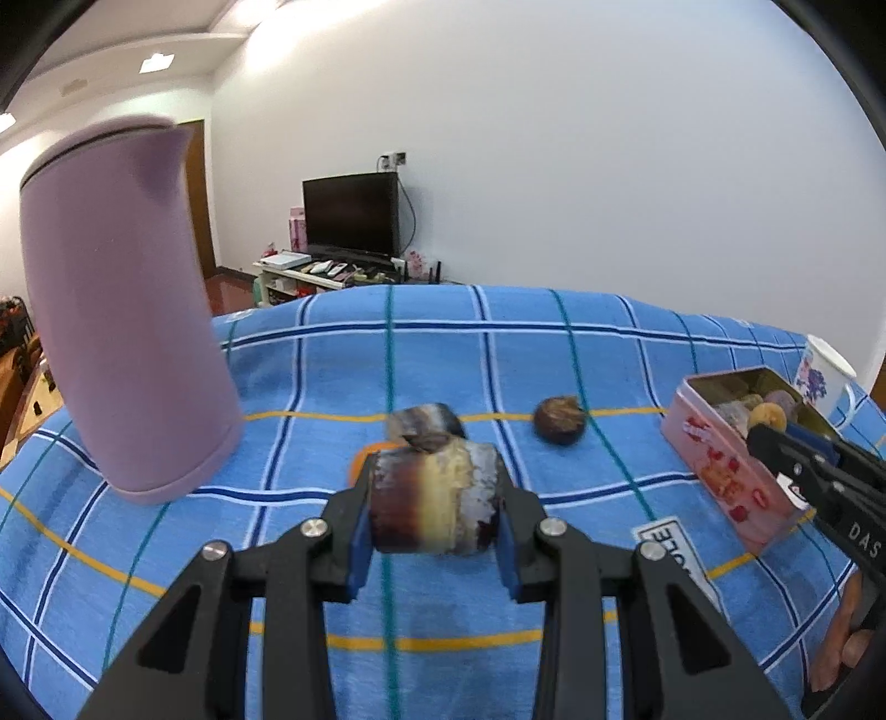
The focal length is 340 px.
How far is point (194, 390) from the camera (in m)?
0.172
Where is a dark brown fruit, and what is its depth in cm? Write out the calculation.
Position in the image: (558, 421)
Endpoints: (559, 396), (559, 445)
Size in pixels = 445 - 396 = 49 px
Actual size ≈ 3.4 cm
Depth = focal length * actual size / size in pixels = 340 * 3.4 / 49 = 23.6 cm
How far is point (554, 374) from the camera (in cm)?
26.9
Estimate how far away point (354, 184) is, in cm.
154.6
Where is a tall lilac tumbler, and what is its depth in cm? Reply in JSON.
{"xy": [180, 414], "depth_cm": 16.3}
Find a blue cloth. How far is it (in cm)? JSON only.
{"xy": [481, 351], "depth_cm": 27.3}
